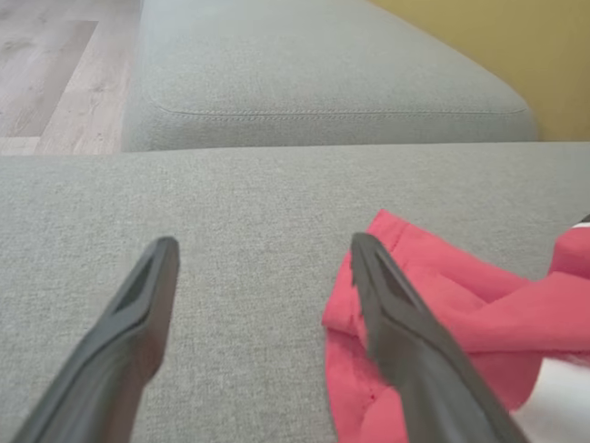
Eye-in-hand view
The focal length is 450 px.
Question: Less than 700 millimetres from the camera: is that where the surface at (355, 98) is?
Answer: Yes

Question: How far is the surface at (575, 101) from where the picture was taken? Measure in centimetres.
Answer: 63.0 centimetres

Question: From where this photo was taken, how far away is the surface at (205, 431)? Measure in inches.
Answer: 6.3 inches

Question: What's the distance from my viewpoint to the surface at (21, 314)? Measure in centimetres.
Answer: 19.5 centimetres

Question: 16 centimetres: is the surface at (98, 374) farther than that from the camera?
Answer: No

